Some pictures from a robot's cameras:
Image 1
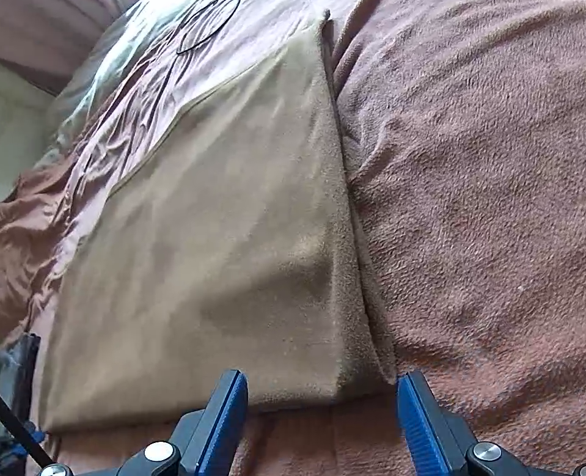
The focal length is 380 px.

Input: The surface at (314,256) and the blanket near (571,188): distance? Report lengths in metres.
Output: 0.120 metres.
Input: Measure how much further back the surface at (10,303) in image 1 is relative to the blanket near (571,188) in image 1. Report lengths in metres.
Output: 0.649 metres.
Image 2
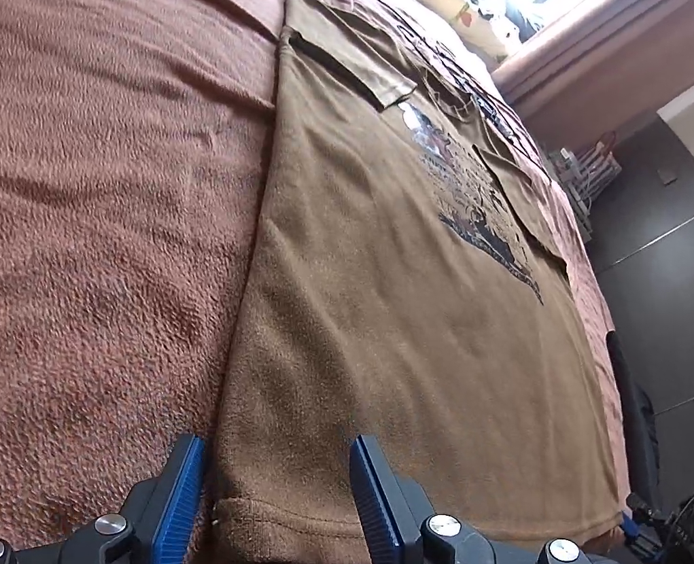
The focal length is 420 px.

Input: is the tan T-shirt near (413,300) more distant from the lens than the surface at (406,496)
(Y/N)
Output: Y.
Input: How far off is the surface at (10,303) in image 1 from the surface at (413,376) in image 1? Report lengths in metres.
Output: 1.031 metres.
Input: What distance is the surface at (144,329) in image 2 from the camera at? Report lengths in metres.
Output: 0.121 metres.
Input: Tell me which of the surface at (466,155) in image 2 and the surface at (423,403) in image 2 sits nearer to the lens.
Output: The surface at (423,403) in image 2.
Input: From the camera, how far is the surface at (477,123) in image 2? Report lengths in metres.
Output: 0.644 metres.
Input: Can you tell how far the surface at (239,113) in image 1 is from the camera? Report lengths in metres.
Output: 0.304 metres.
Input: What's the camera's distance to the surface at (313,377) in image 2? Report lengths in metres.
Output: 0.146 metres.
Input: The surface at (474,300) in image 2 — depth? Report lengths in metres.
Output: 0.295 metres.
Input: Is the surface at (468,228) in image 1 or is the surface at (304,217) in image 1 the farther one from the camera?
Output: The surface at (304,217) in image 1.
